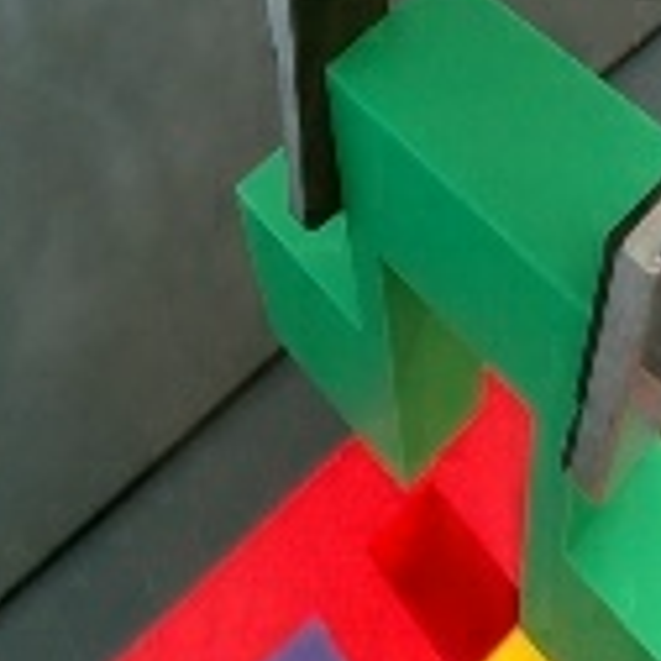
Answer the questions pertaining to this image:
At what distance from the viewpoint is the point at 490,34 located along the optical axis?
157 millimetres

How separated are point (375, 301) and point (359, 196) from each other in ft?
0.074

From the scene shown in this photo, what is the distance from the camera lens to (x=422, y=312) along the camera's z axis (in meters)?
0.194

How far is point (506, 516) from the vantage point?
0.297m

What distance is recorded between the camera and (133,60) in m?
0.397

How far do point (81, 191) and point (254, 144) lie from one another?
0.270 ft

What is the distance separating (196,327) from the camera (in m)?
0.405

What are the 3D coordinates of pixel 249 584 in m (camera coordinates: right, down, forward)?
(-0.030, 0.070, 0.300)

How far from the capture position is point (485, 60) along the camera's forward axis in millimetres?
155

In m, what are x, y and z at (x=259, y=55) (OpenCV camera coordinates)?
(-0.033, -0.099, 0.417)

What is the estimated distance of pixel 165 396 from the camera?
400 millimetres

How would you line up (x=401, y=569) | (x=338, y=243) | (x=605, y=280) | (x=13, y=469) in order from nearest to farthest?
(x=605, y=280), (x=338, y=243), (x=401, y=569), (x=13, y=469)

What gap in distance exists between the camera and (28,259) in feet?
1.250

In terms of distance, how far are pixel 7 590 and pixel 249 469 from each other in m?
0.114

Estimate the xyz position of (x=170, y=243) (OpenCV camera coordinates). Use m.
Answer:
(-0.074, -0.029, 0.402)

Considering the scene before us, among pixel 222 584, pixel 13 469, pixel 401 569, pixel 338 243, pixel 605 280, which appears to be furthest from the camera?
pixel 13 469

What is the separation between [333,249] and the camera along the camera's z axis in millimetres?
217

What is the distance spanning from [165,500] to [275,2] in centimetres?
27.1

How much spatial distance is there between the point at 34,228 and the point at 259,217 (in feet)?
0.630

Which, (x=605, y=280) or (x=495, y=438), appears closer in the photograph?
(x=605, y=280)

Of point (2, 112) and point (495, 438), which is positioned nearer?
point (495, 438)

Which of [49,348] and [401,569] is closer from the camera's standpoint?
[401,569]

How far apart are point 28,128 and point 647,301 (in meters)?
0.332
